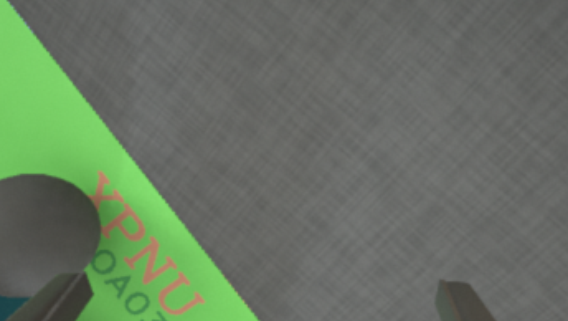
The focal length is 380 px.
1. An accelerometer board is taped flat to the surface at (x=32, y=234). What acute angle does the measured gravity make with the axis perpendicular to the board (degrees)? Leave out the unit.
50
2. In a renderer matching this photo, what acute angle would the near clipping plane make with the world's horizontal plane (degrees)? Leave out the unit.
17
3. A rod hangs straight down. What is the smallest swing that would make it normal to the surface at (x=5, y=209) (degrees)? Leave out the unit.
49
